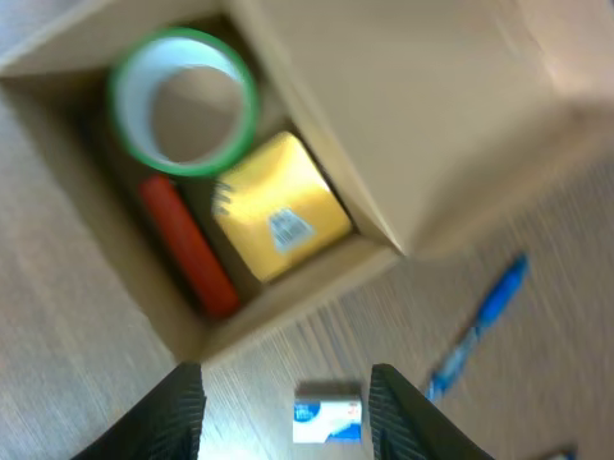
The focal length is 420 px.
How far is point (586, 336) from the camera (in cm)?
32.3
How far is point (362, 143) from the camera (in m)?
0.21
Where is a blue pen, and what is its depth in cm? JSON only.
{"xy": [505, 288], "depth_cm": 31.0}
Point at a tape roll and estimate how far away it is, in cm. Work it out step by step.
Position in the image: (179, 50)
Edge pixels: (184, 28), (184, 175)
Size in pixels = 175 - 28 = 147 px
Actual size ≈ 9.1 cm
Distance from the camera = focal length × actual size / size in pixels = 420 × 9.1 / 147 = 26.0 cm
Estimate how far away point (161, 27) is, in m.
0.26
